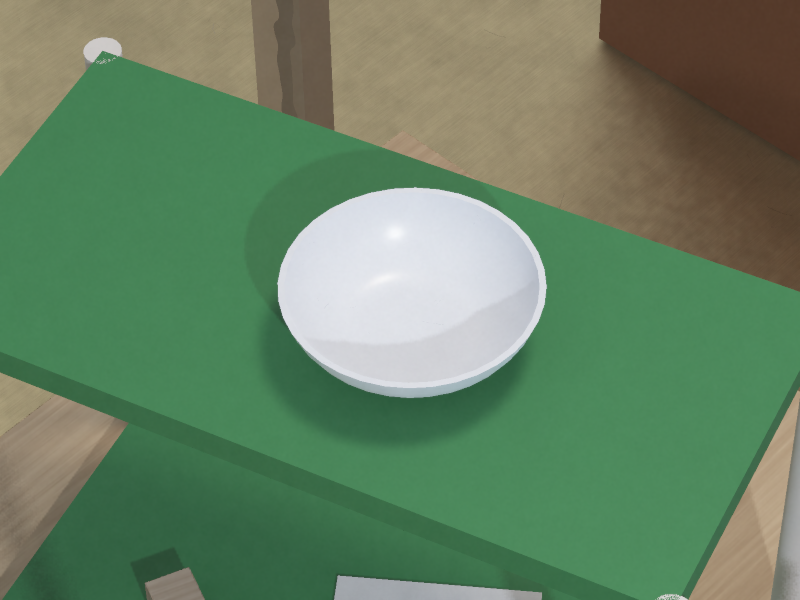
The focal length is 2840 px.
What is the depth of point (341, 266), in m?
1.289
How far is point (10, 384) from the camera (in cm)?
262.2
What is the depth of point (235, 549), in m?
1.536
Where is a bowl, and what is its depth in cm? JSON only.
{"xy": [412, 291], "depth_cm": 129.1}
